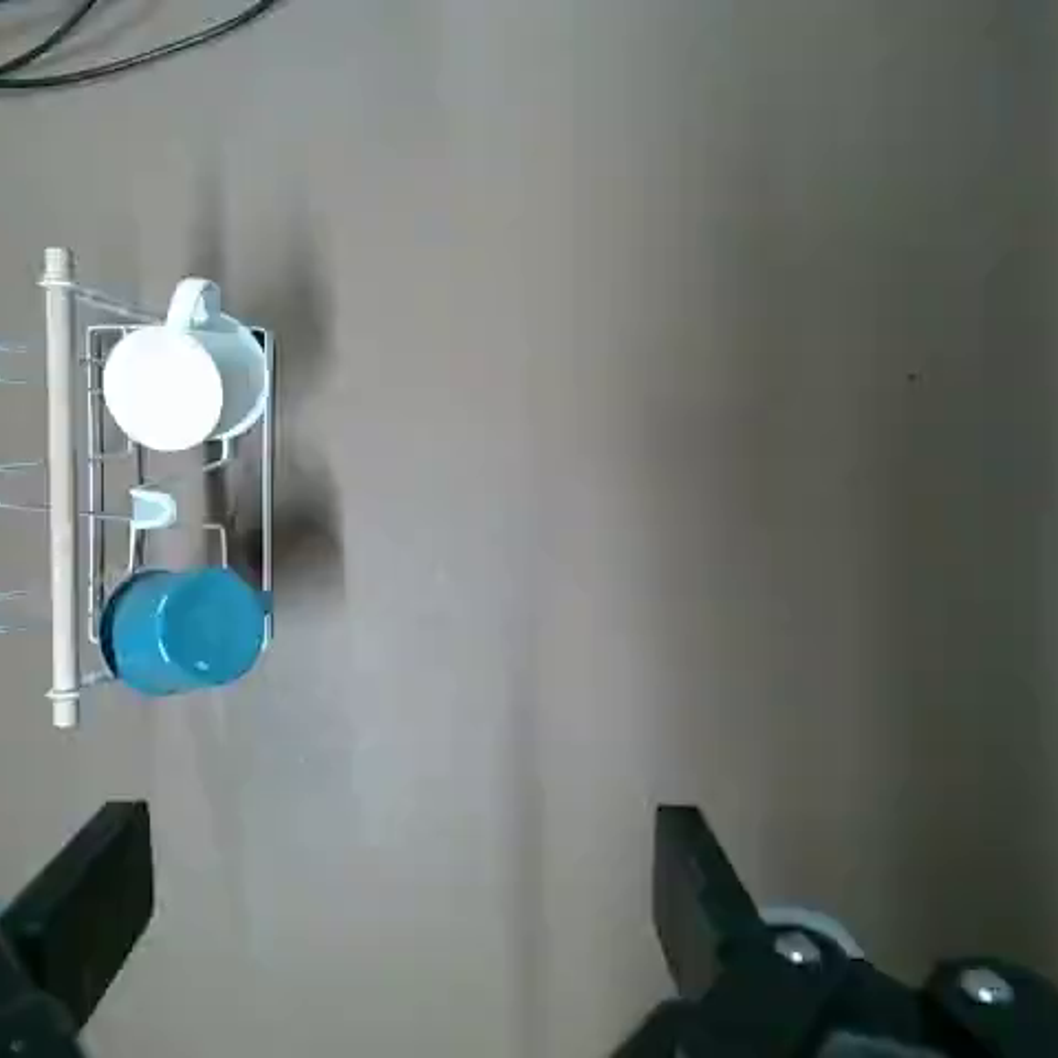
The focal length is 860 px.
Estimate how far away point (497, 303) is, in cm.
59.2
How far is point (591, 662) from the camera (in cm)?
60.8
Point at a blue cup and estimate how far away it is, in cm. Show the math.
Pixel: (181, 629)
Edge pixels: (103, 637), (263, 626)
Size in the image = √((263 − 103)² + (637 − 626)²) = 160 px
Real size ≈ 9.0 cm
Distance = focal length × real size / size in the image = 860 × 9.0 / 160 = 48.4 cm
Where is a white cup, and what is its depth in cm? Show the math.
Pixel: (181, 380)
Edge pixels: (130, 437), (244, 327)
Size in the image = √((244 − 130)² + (437 − 327)²) = 158 px
Real size ≈ 8.8 cm
Distance = focal length × real size / size in the image = 860 × 8.8 / 158 = 47.9 cm
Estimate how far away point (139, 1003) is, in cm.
65.6
